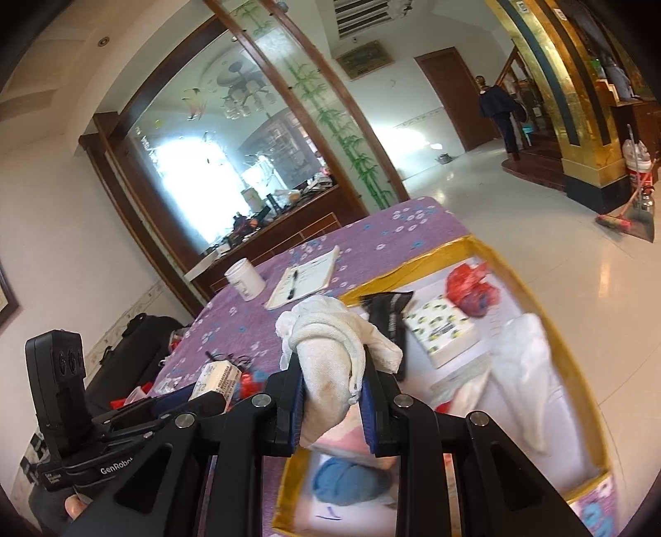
(1) what depth is the blue cloth at (x=347, y=479) at
Solution: It's about 0.137 metres away.
(2) How long would a straight line from the white towel at (x=331, y=355) to the blue cloth at (x=347, y=479) be?
Solution: roughly 0.113 metres
(3) What's the as-the-crow-flies distance from the surface at (x=200, y=205) to the pink tissue pack at (x=343, y=442)?
Solution: Somewhere around 1.834 metres.
(4) What's the distance to the surface at (x=381, y=478) from the camera position?
Solution: Roughly 0.136 metres.
(5) Estimate depth: the pink tissue pack at (x=343, y=442).
Solution: Roughly 0.154 metres from the viewpoint.
